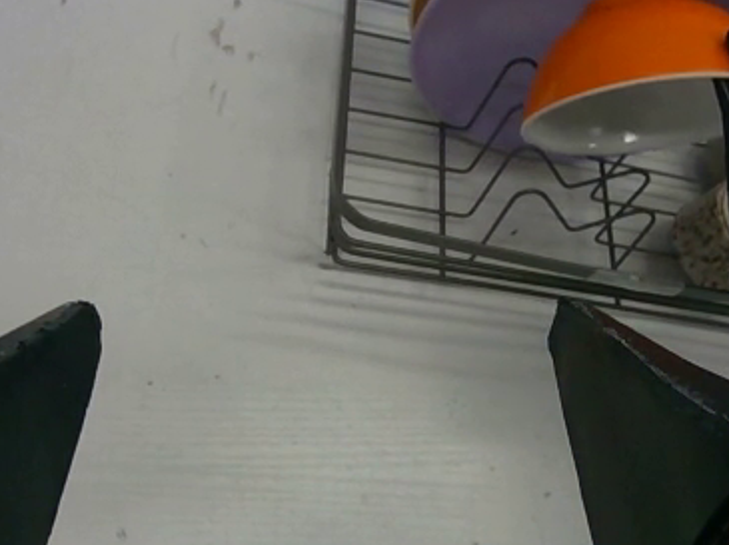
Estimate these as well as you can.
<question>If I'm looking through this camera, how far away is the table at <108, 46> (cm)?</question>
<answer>45.8 cm</answer>
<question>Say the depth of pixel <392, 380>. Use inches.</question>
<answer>16.8 in</answer>
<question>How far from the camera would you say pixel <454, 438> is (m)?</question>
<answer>0.424 m</answer>
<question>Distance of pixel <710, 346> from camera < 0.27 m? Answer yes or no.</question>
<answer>no</answer>
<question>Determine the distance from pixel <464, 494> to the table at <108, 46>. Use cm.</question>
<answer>32.7 cm</answer>
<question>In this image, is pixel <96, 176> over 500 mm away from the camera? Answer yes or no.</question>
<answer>no</answer>
